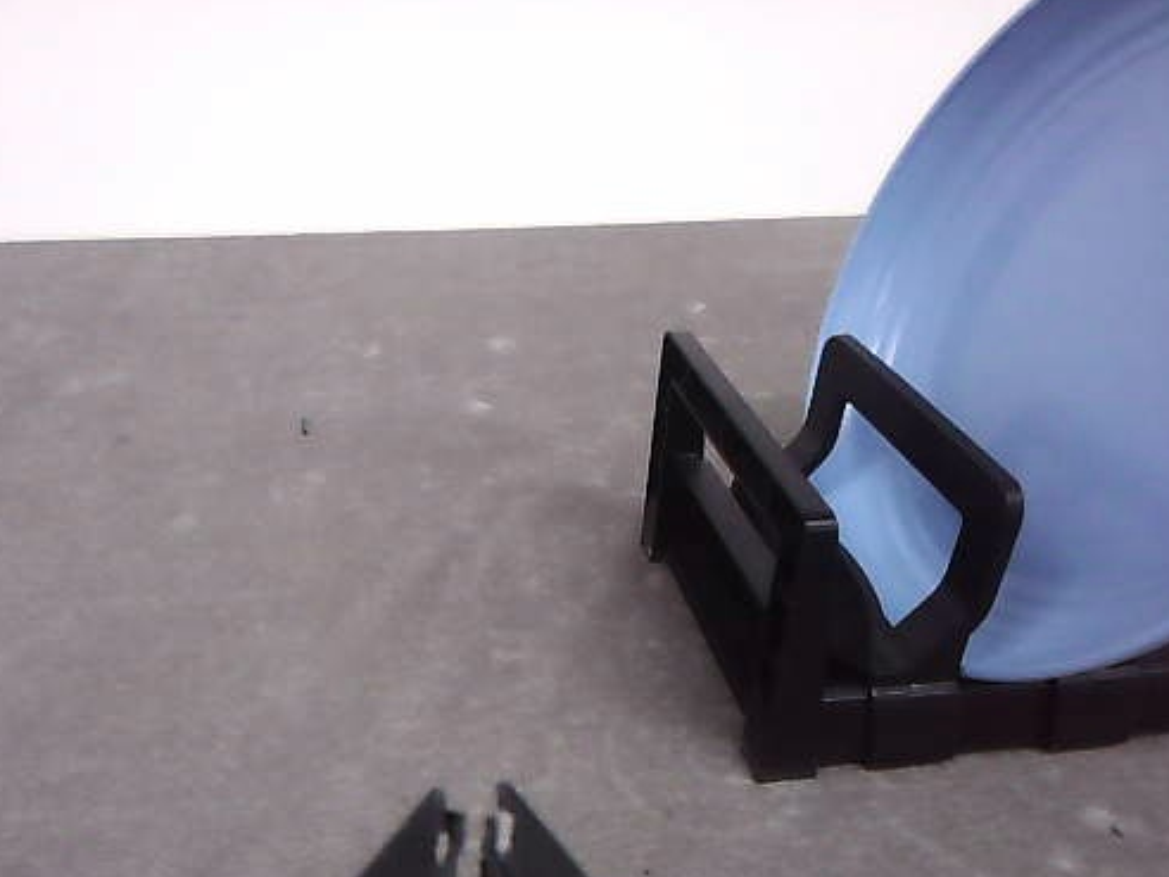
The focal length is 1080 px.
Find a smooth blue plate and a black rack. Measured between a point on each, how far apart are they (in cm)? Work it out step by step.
Smooth blue plate: at (1022, 265), depth ≈ 32.8 cm
Black rack: at (837, 683), depth ≈ 28.2 cm
Gap across the image ≈ 14.1 cm
Depth gap = 32.8 - 28.2 = 4.6 cm
Distance = √(gap across the image² + depth gap²) = √(14.1² + 4.6²) = 14.8 cm
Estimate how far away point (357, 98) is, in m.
0.66
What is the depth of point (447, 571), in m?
0.37
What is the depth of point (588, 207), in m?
0.70
